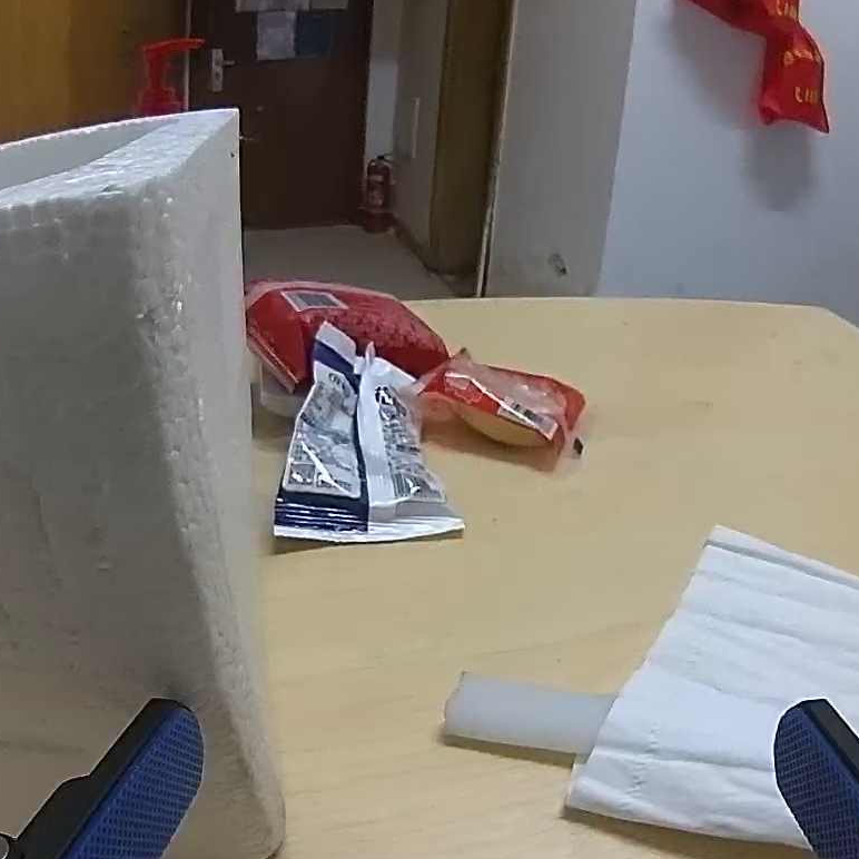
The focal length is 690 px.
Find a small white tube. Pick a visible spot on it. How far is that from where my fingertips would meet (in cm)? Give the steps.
Where the fingertips would meet: pixel (484, 684), depth ≈ 13.1 cm
Small white tube: pixel (503, 712), depth ≈ 19.6 cm
Forward = object depth - fingertip depth = 19.6 - 13.1 = 6.5 cm
Right of the fingertips ≈ 0.5 cm
Down from the fingertips ≈ 2.6 cm
Distance = √(forward² + right² + down²) = √(6.5² + 0.5² + 2.6²) = 7.0 cm
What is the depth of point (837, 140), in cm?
158.3
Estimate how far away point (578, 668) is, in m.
0.23
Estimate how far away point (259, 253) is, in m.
3.27
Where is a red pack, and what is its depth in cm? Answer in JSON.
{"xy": [287, 315], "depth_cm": 31.2}
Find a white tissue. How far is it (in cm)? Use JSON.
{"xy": [769, 627], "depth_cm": 24.4}
